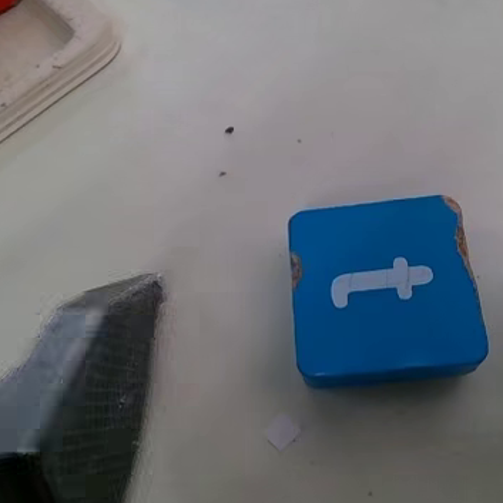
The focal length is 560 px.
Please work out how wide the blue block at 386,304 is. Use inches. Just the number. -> 1.2
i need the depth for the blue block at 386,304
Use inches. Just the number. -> 3.5
